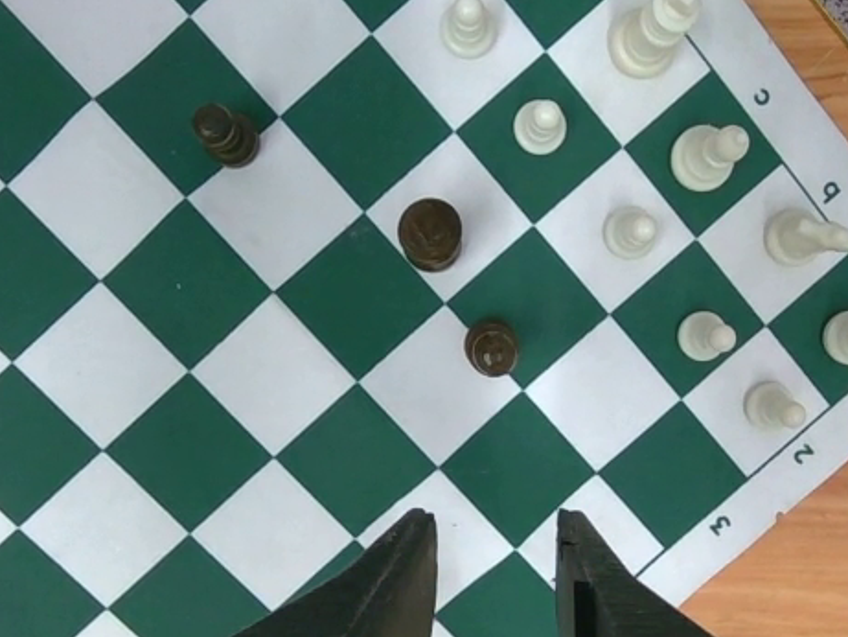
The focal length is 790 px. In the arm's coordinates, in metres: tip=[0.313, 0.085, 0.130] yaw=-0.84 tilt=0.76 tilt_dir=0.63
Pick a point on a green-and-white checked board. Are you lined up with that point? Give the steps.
Green-and-white checked board: at (124, 394)
Spot straight below the gripper: (476, 448)
Error right in the picture ≈ -0.109 m
Error up in the picture ≈ 0.019 m
Picture right, in the arm's axes = (cos(yaw), sin(yaw)) = (cos(-0.84), sin(-0.84)) = (0.667, -0.745)
Picture up, in the arm's axes = (-sin(yaw), cos(yaw)) = (0.745, 0.667)
Move = error right × picture right + error up × picture up = -0.109 × (0.667, -0.745) + 0.019 × (0.745, 0.667) = (-0.059, 0.094) m
Target = tip + move = (0.313, 0.085) + (-0.059, 0.094) = (0.254, 0.179) m
Length of the move = √((-0.059)² + 0.094²) = 0.111 m
Lined up (within 0.02 m)? 0.111 ≥ 0.02, so no
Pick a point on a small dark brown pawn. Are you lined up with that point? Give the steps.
Small dark brown pawn: at (227, 131)
Spot straight below the gripper: (476, 448)
Error right in the picture ≈ -0.068 m
Error up in the picture ≈ 0.092 m
Picture right, in the arm's axes = (cos(yaw), sin(yaw)) = (cos(-0.84), sin(-0.84)) = (0.667, -0.745)
Picture up, in the arm's axes = (-sin(yaw), cos(yaw)) = (0.745, 0.667)
Move = error right × picture right + error up × picture up = -0.068 × (0.667, -0.745) + 0.092 × (0.745, 0.667) = (0.023, 0.112) m
Target = tip + move = (0.313, 0.085) + (0.023, 0.112) = (0.336, 0.197) m
Length of the move = √(0.023² + 0.112²) = 0.114 m
Lined up (within 0.02 m)? 0.114 ≥ 0.02, so no
